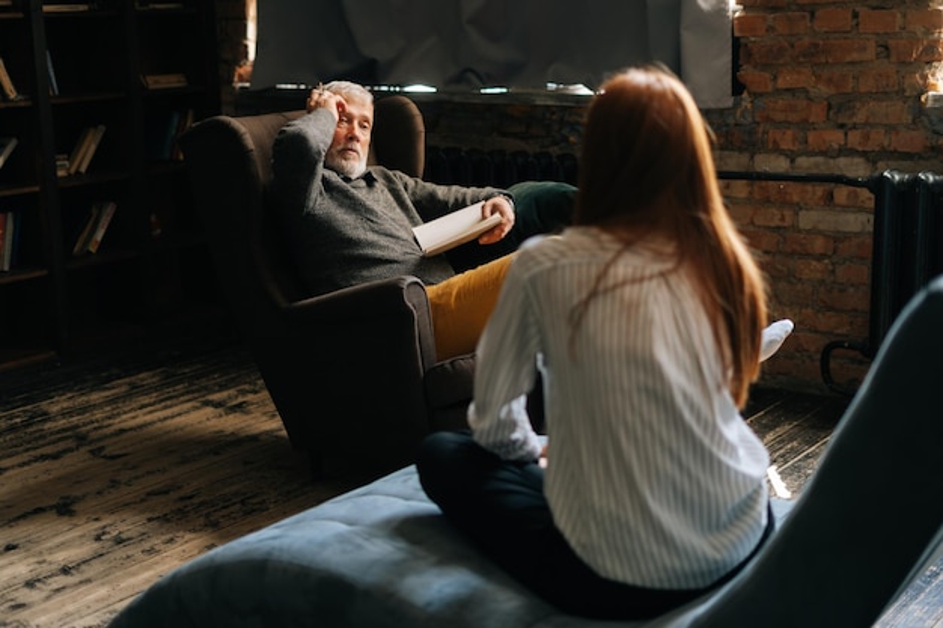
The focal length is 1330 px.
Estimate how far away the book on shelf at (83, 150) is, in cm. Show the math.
Endpoints: (96, 125), (72, 175)
True size ~ 21.2 cm
Apparent size = sqrt((96 - 72)**2 + (175 - 125)**2) = 55 px
Distance = focal length * true size / apparent size = 1330 * 21.2 / 55 = 512.7 cm
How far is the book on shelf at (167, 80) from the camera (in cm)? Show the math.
Endpoints: (142, 82), (187, 80)
True size ~ 18.4 cm
Apparent size = sqrt((187 - 142)**2 + (82 - 80)**2) = 45 px
Distance = focal length * true size / apparent size = 1330 * 18.4 / 45 = 543.8 cm
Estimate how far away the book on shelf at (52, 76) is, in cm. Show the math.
Endpoints: (48, 50), (54, 96)
True size ~ 17.2 cm
Apparent size = sqrt((54 - 48)**2 + (96 - 50)**2) = 46 px
Distance = focal length * true size / apparent size = 1330 * 17.2 / 46 = 497.3 cm
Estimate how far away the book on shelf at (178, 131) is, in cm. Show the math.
Endpoints: (185, 110), (179, 160)
True size ~ 21.0 cm
Apparent size = sqrt((185 - 179)**2 + (160 - 110)**2) = 50 px
Distance = focal length * true size / apparent size = 1330 * 21.0 / 50 = 558.6 cm
